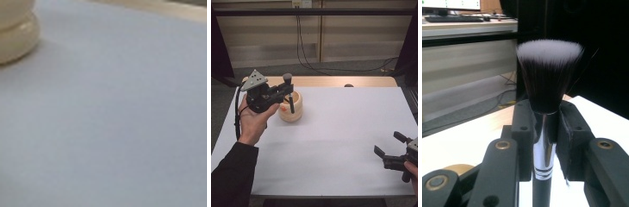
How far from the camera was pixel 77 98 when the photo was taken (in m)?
0.36

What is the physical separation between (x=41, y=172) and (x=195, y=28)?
25.8cm

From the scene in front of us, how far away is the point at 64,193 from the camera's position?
0.877 ft

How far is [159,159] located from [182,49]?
0.17 meters

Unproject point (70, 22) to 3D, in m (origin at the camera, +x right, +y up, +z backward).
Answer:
(-0.035, 0.088, -0.509)

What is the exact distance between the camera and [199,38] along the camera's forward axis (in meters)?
0.45

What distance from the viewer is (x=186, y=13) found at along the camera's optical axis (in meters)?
0.57

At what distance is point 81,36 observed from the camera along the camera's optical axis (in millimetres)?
472

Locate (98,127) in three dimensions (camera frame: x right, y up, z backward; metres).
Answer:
(-0.003, -0.017, -0.325)

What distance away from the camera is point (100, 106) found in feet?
1.15

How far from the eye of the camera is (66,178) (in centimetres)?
27.9

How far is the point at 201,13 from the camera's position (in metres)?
0.57

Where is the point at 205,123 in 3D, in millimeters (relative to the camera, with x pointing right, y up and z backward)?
(72, -14, -319)

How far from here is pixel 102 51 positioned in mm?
437

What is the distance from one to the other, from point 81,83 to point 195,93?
9.5 centimetres
